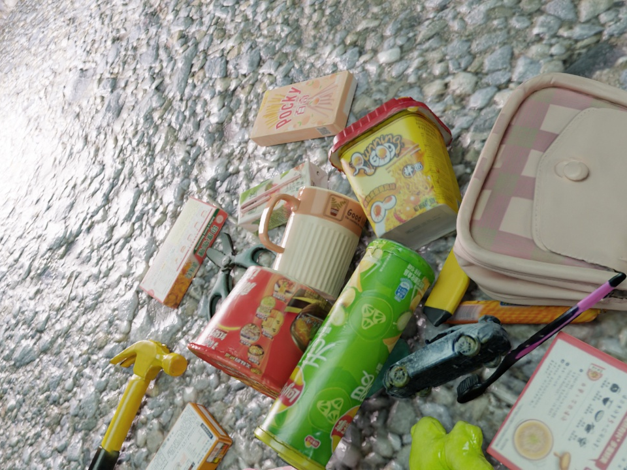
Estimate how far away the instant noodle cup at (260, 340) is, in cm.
63.1
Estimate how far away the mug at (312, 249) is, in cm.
66.2
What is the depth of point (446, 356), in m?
0.52
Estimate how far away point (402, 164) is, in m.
0.56
